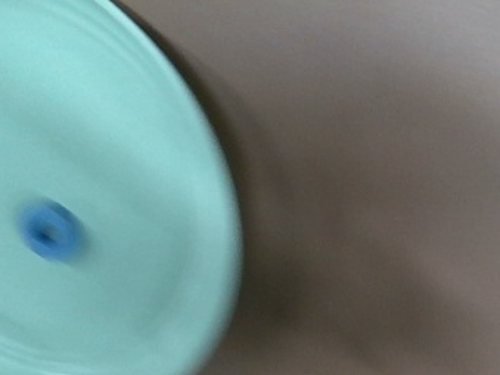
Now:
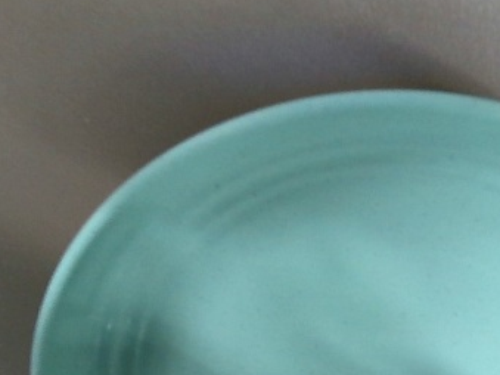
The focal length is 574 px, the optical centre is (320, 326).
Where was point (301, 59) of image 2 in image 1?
out of view
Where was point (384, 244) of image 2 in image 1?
[1, 59]
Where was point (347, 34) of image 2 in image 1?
out of view
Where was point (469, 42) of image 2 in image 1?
out of view
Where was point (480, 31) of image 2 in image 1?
out of view
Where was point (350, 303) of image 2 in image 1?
out of view
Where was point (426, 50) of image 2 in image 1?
out of view
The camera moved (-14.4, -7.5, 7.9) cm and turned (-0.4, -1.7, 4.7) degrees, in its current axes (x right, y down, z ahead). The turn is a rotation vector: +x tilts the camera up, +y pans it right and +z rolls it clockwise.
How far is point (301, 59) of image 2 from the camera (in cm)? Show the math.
In image 1: out of view, so can't triangulate
Depth by eye: about 13.3 cm
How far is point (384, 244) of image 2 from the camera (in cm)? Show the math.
In image 1: (1, 59)
Lens distortion: small
Corrected for the turn = (1, 59) rotated by (0.4, 1.7, -4.7) degrees = (1, 85)
Disparity in x = 1 - 384 = -383 px
Pixels from centre = 1 - 320 = -319 px
Depth = (focal length * move right - pixels from centre * move ahead) / disparity = (574 * (-14.4) - (-319) * 7.9) / (-383) = (-8265.6 - (-2520.1)) / (-383) = -5745.5 / (-383) = 15.0 cm
